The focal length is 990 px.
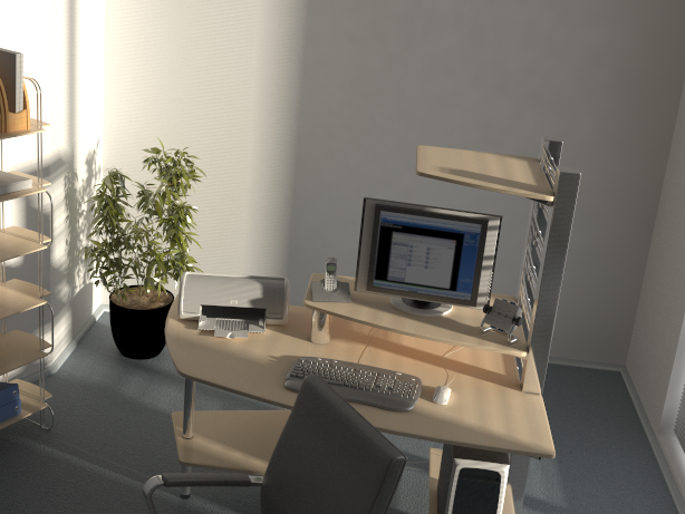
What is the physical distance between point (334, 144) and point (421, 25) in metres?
0.77

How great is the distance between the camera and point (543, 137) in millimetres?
3782

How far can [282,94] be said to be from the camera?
5193mm

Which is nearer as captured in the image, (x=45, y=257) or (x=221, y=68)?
(x=45, y=257)

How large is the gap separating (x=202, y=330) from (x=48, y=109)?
1.40m

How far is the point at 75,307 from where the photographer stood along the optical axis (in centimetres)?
523

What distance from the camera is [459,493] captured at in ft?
11.4

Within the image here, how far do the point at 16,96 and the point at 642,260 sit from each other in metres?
3.32

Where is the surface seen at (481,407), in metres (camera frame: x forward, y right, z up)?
(3.46, 0.48, -0.52)

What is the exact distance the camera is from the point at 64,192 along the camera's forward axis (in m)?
4.83

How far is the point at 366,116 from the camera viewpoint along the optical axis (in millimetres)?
5200

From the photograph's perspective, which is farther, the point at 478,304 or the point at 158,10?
the point at 158,10

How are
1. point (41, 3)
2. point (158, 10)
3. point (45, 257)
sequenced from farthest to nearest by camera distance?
1. point (158, 10)
2. point (45, 257)
3. point (41, 3)

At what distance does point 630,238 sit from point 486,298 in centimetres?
187

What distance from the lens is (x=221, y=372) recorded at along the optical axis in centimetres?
352

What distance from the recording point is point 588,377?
17.9ft

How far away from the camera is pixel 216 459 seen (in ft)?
12.5

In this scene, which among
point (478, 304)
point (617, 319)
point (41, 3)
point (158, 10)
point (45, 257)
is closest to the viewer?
point (478, 304)

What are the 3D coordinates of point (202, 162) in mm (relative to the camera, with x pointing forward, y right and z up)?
(5356, -759, 514)

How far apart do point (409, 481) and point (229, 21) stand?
248 cm

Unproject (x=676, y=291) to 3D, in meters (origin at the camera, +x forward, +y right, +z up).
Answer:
(4.75, 1.60, -0.17)

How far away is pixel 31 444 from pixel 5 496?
395 millimetres

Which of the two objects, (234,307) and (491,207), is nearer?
(234,307)
